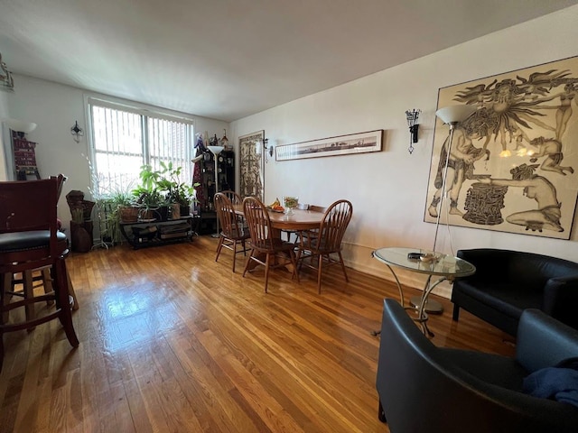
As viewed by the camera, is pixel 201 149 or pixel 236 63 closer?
pixel 236 63

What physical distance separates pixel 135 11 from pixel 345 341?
3200 millimetres

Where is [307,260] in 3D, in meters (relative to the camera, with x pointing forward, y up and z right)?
(3.63, -0.67, 0.28)

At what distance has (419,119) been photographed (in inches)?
106

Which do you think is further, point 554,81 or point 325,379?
point 554,81

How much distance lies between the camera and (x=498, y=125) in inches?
87.0

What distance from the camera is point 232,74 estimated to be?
3.16m

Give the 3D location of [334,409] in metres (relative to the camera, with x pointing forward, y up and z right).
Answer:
(1.23, -1.00, 0.24)

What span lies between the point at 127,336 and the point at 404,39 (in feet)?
11.7

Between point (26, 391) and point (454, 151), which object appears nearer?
point (26, 391)

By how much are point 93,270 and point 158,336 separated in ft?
6.54

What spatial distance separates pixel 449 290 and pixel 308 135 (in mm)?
2904

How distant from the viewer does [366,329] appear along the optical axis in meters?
1.91

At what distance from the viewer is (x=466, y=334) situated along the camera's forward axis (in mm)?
1880

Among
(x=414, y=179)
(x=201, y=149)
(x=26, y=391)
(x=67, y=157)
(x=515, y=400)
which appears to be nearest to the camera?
(x=515, y=400)

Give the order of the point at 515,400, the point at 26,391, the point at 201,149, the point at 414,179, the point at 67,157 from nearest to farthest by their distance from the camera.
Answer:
the point at 515,400 < the point at 26,391 < the point at 414,179 < the point at 67,157 < the point at 201,149

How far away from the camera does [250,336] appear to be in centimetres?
180

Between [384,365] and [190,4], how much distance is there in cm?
282

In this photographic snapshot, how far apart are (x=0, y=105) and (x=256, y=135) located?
3.65 meters

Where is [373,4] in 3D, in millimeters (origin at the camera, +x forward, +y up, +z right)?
(1880, 1682, 671)

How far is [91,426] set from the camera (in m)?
1.11

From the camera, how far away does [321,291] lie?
8.45 ft

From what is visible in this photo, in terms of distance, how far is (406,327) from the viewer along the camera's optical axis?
2.95 feet
